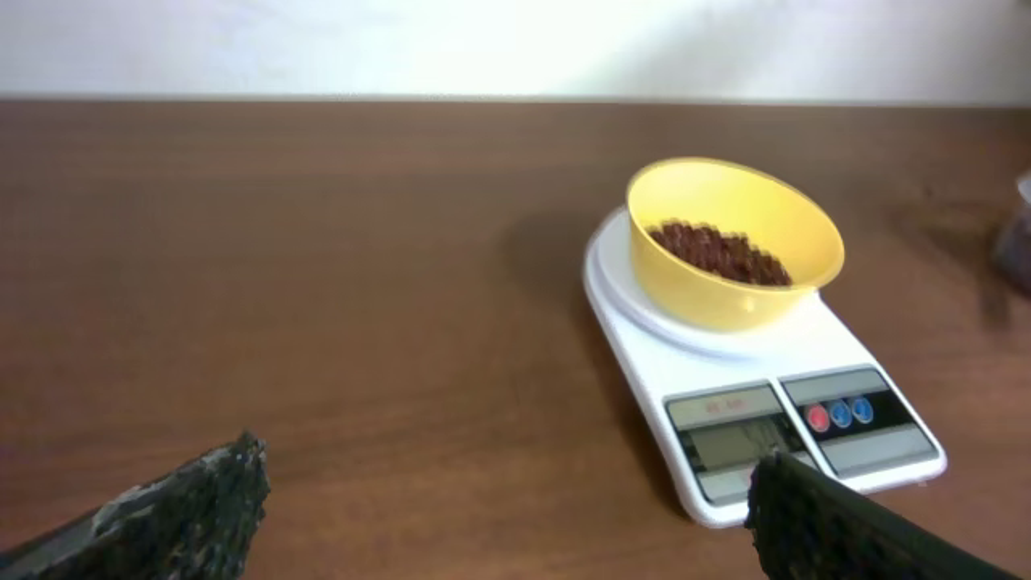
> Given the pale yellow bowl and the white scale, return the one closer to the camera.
white scale
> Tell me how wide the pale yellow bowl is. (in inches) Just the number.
4.7
